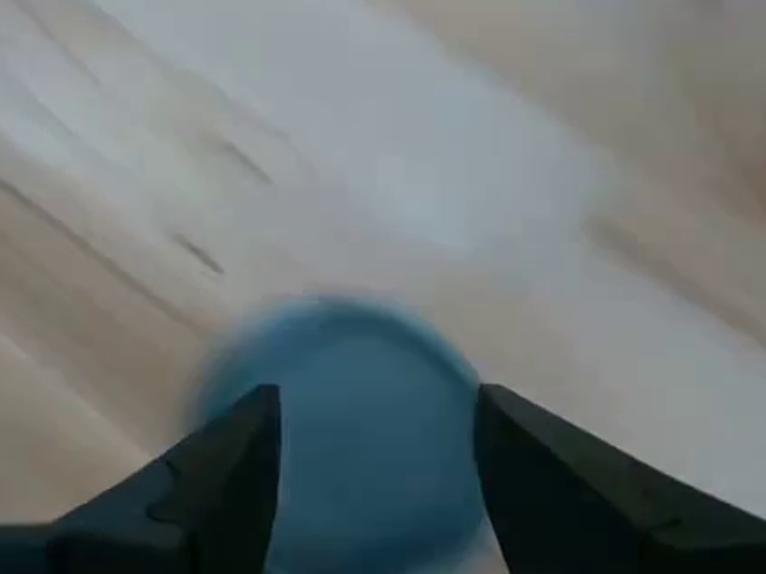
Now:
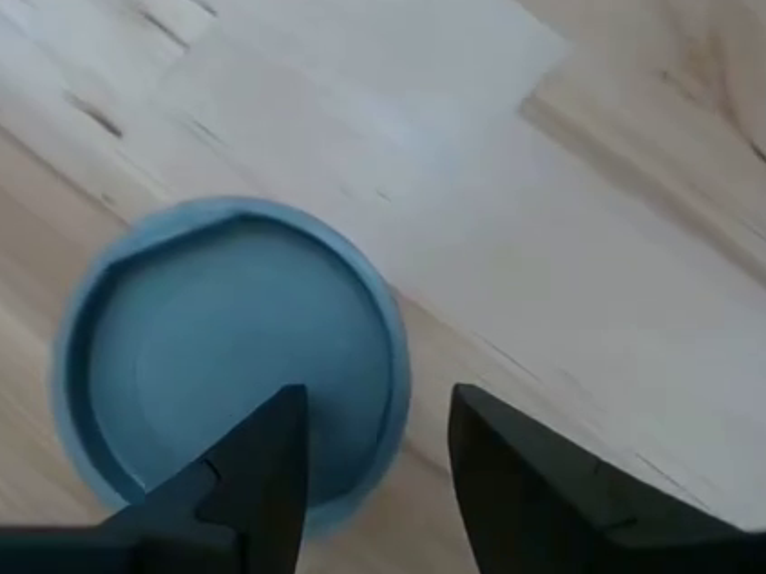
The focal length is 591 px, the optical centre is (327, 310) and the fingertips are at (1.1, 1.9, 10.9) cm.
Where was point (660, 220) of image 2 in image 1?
[719, 327]
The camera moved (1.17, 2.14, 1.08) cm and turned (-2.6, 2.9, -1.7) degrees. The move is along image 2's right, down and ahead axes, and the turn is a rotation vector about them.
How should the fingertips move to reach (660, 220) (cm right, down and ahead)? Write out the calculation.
Match in image 1: (719, 327)
Lens distortion: small
With the camera's turn undone = (719, 327) rotated by (2.6, -2.9, 1.7) degrees = (677, 311)
Shift in y = 311 - 220 = 91 px
Pixels from centre = 311 - 310 = 1 px
Depth = (focal length * move down - pixels from centre * move ahead) / shift = (591 * 2.14 - 1 * 1.08) / 91 = (1264.74 - 1.08) / 91 = 1263.66 / 91 = 13.9 cm
Right of the camera = (x - centre x) * depth / focal length = (660 - 327) * 13.9 / 591 = 7.8 cm
Down from the camera = (y - centre y) * depth / focal length = (220 - 310) * 13.9 / 591 = -2.1 cm
Offset = (right, down, depth) - fingertips = (7.8, -2.1, 13.9) - (1.1, 1.9, 10.9) = (6.7, -4.0, 3.0) cm
Is that point where the fingertips would close? no
